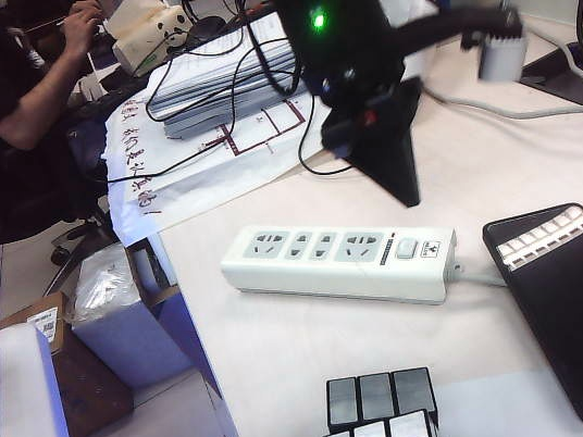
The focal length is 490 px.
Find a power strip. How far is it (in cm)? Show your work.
Position in the image: (338, 261)
Endpoints: (336, 296), (340, 228)
Size in pixels = sqrt((340 - 336)**2 + (296 - 228)**2) = 68 px
Actual size ~ 5.9 cm
Distance from the camera = focal length * actual size / size in pixels = 490 * 5.9 / 68 = 42.5 cm
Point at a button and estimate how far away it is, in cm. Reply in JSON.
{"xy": [406, 247], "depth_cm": 38.3}
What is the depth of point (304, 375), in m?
0.36
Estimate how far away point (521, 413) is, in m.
0.30
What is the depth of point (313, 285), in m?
0.41
